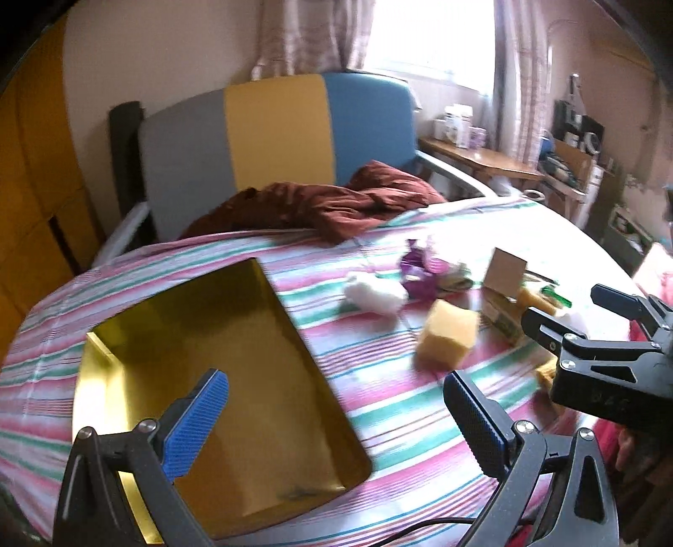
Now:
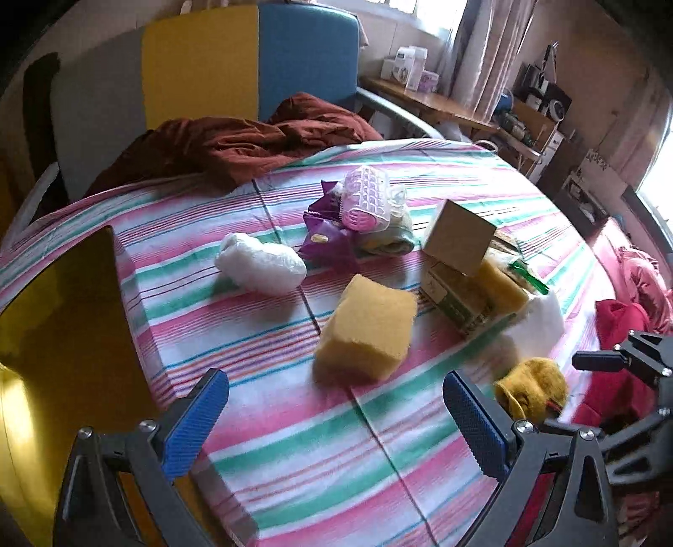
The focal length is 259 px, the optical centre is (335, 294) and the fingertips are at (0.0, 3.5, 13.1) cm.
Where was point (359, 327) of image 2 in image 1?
[444, 328]
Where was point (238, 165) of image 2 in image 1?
[343, 225]
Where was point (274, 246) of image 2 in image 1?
[385, 281]
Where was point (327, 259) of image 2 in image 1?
[418, 293]
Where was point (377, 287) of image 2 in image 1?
[453, 307]
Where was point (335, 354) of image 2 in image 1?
[429, 346]
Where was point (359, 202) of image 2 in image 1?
[436, 252]
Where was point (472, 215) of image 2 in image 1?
[511, 257]
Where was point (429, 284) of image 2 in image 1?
[487, 308]
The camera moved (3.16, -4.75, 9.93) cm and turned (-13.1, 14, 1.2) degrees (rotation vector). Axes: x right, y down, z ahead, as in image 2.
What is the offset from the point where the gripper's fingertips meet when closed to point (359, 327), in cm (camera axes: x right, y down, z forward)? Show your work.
In image 1: (444, 328)
Lens distortion: small
Without the rotation = (444, 328) rotated by (13.1, -14, -1.2) degrees = (375, 266)
Parallax in y = 266 - 327 = -61 px
Pixels from centre = 266 - 294 = -28 px
Depth = (focal length * move down - pixels from centre * move ahead) / parallax = (259 * (-4.75) - (-28) * 9.93) / (-61) = (-1230.25 - (-278.04)) / (-61) = -952.21 / (-61) = 15.6 cm
Right of the camera = (x - centre x) * depth / focal length = (359 - 335) * 15.6 / 259 = 1.4 cm
Down from the camera = (y - centre y) * depth / focal length = (327 - 294) * 15.6 / 259 = 2.0 cm
From the fingertips = (right, down, depth) - fingertips = (1.4, 2.0, 15.6) - (0.0, 3.5, 13.1) = (1.4, -1.5, 2.5) cm
If I closed now, would that point be between the fingertips? no
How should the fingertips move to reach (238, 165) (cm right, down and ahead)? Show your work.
In image 1: (343, 225)
Lens distortion: too large to triangulate
Depth ~ 26.5 cm
Right of the camera ~ -11.5 cm
Down from the camera ~ -15.4 cm
From the fingertips = (right, down, depth) - fingertips = (-11.5, -15.4, 26.5) - (0.0, 3.5, 13.1) = (-11.5, -18.9, 13.4) cm
If I closed now, would that point be between the fingertips? no
